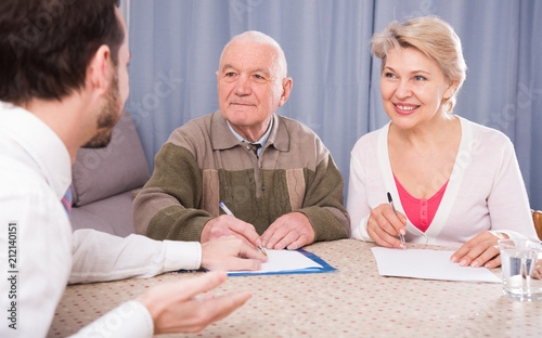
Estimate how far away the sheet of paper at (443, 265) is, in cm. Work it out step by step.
Endpoints: (377, 267), (494, 274)
Physical size ≈ 25.4 cm
Size in the image = √((494 − 377)² + (274 − 267)²) = 117 px
Focal length ≈ 560 px
Distance from the camera = focal length × physical size ÷ size in the image = 560 × 25.4 ÷ 117 = 121.6 cm
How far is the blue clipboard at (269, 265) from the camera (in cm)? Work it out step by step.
Endpoints: (227, 272), (335, 268)
Physical size ≈ 22.3 cm
Size in the image = √((335 − 227)² + (272 − 268)²) = 108 px
Distance from the camera = focal length × physical size ÷ size in the image = 560 × 22.3 ÷ 108 = 115.6 cm
